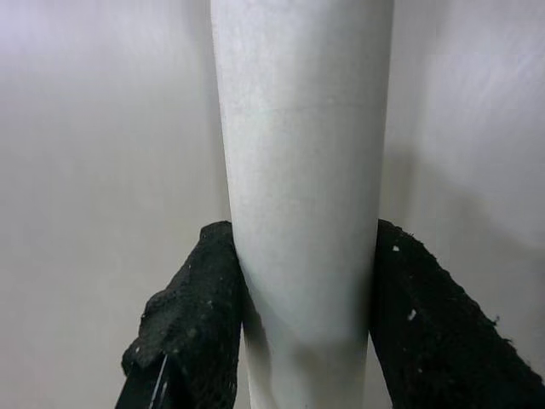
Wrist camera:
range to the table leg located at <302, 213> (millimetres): 66
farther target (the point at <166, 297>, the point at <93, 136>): point at <93, 136>
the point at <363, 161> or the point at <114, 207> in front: point at <363, 161>
